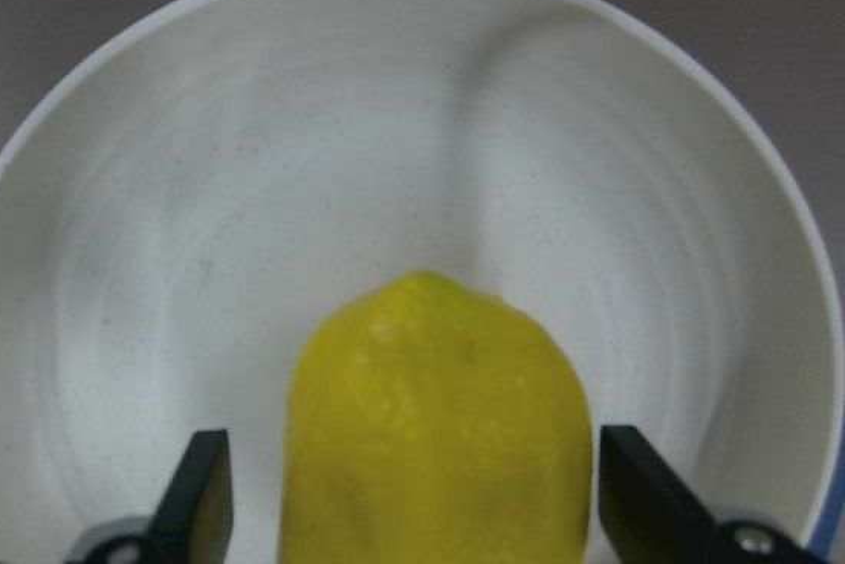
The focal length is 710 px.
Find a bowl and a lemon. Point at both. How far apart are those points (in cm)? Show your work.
Bowl: pixel (317, 129), depth ≈ 16.6 cm
Lemon: pixel (439, 448), depth ≈ 11.6 cm
Difference in the image plane ≈ 6.1 cm
Depth difference = 16.6 − 11.6 = 5.0 cm
Distance = √(difference in the image plane² + depth difference²) = √(6.1² + 5.0²) = 7.9 cm
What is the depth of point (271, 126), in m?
0.17
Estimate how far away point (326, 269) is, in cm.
17.3
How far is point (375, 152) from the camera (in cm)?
16.7
